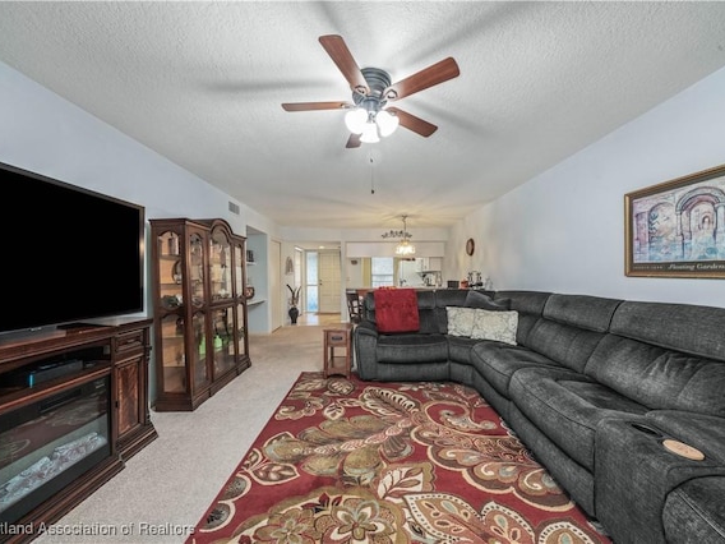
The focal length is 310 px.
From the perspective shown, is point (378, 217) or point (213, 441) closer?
point (213, 441)

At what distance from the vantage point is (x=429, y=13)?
138 cm

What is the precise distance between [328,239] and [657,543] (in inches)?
276

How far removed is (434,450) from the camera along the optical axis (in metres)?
2.08

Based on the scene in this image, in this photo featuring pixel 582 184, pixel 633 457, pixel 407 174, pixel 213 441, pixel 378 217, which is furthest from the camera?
pixel 378 217

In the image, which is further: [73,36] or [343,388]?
[343,388]

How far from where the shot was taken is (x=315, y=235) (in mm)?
7526

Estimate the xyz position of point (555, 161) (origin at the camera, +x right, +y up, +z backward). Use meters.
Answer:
(2.10, 1.20, -3.25)

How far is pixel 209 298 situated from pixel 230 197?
1.94 m

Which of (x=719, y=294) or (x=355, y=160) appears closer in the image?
(x=719, y=294)

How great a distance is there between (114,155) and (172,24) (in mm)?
1535

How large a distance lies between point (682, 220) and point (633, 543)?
6.50ft

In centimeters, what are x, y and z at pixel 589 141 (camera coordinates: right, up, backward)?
(209, 120, -275)

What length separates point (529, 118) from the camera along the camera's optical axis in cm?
231

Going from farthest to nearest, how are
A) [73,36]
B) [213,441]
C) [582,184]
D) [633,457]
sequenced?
1. [582,184]
2. [213,441]
3. [73,36]
4. [633,457]

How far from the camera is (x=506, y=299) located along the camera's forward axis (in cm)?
360

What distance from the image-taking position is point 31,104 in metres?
1.90

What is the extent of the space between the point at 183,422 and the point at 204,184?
2699mm

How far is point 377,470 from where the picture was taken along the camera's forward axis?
1.88 m

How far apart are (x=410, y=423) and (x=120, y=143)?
3281mm

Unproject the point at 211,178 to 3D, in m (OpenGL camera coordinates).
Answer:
(-1.82, 1.13, -3.74)

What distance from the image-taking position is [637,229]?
7.69ft

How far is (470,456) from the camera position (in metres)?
2.00
